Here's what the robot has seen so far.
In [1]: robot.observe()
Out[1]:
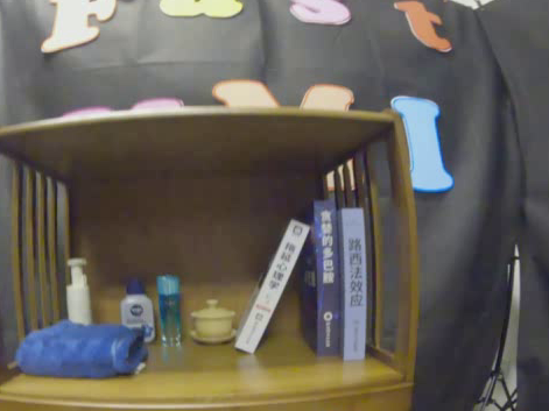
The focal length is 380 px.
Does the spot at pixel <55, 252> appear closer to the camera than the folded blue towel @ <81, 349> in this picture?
nope
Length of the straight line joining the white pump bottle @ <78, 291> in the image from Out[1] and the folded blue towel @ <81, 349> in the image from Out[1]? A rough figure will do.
213 millimeters
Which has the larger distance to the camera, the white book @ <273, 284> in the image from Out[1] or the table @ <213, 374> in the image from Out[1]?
the white book
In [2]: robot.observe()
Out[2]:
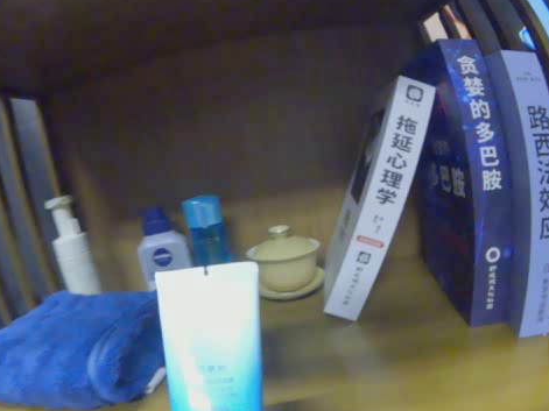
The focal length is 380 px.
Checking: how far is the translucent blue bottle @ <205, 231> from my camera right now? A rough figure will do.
410 millimeters
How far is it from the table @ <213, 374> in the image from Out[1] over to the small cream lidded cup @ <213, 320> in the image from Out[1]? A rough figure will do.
173 millimeters
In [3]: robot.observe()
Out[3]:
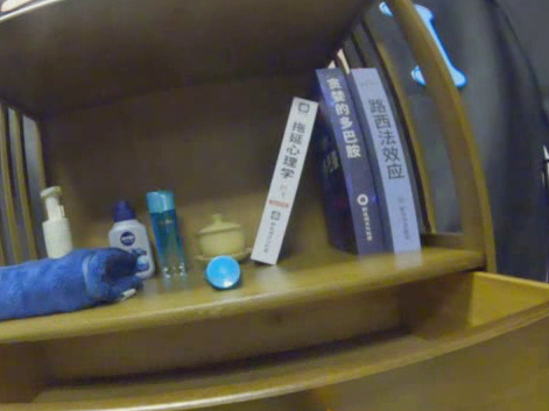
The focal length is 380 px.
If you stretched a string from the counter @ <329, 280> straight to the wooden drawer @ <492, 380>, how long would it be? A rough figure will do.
187 millimeters
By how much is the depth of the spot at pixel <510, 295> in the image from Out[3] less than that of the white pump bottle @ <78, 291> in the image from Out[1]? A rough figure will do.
342 millimeters
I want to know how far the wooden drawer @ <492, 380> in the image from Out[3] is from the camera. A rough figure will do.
146 millimeters
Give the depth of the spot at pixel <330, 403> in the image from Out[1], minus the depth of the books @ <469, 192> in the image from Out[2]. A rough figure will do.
116 millimeters
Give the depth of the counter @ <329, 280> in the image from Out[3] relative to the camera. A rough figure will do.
321 millimeters
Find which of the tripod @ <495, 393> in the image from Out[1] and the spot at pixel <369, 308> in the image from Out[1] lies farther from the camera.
the tripod @ <495, 393> in the image from Out[1]
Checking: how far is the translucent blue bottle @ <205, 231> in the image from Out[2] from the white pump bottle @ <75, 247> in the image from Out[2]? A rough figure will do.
158 millimeters
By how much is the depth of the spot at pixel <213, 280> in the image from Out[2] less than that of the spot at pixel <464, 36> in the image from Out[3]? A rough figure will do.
748 millimeters
